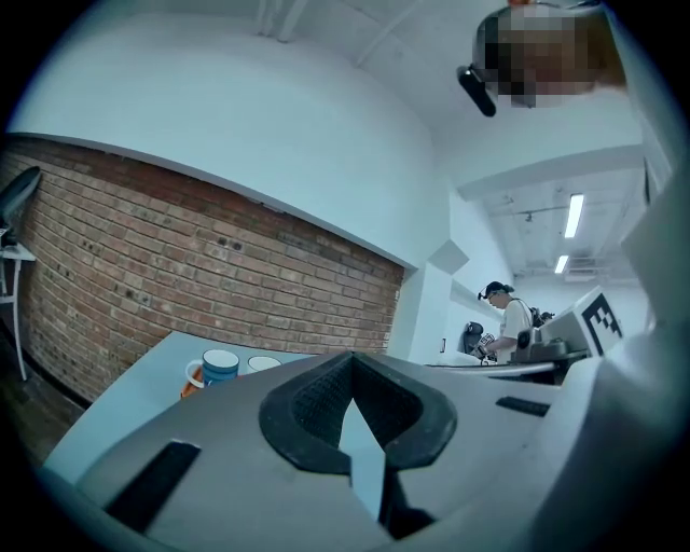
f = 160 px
**Locate the blue cup with one point. (Use "unknown" if it's out of view.)**
(218, 368)

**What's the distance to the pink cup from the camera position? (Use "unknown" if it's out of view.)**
unknown

